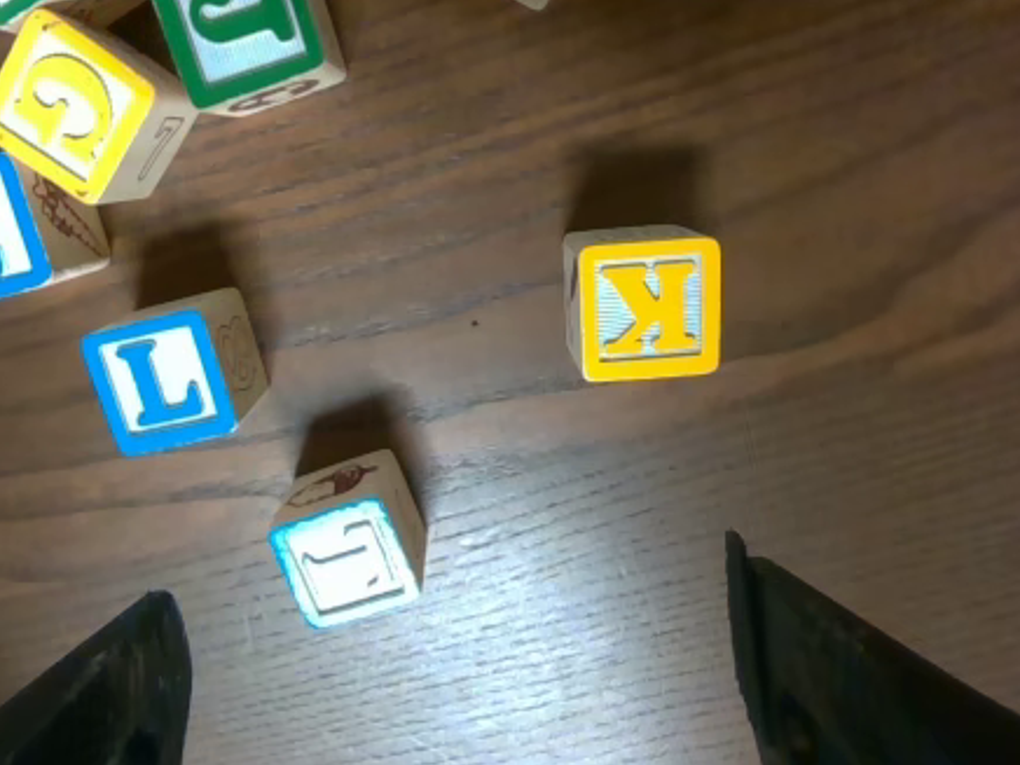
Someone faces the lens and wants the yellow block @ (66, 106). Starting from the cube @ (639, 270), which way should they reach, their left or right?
right
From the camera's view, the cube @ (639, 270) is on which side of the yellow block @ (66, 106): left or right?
right
